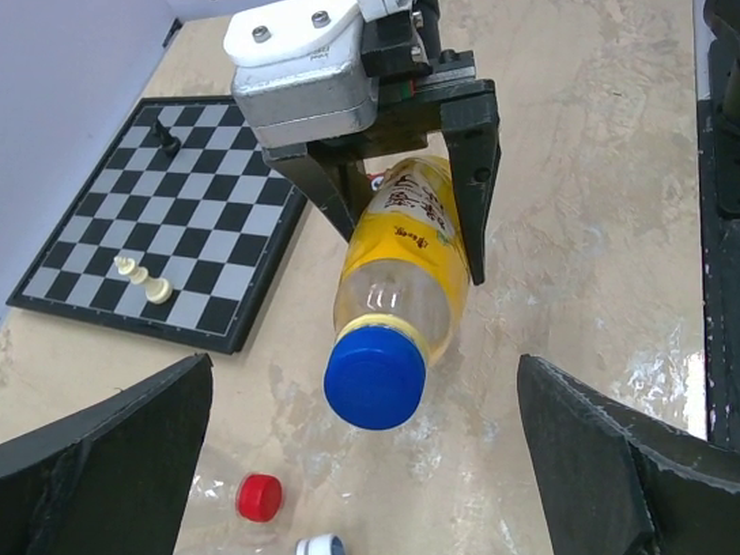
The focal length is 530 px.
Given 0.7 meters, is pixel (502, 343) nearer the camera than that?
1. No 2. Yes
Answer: 2
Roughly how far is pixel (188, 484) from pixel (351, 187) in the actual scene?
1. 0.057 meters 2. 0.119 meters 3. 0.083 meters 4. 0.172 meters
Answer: 4
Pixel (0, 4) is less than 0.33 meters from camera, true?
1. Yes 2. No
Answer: 2
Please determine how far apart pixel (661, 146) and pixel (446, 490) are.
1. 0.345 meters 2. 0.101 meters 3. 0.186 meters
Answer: 1
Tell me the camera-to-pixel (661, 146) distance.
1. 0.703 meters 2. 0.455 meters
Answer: 2
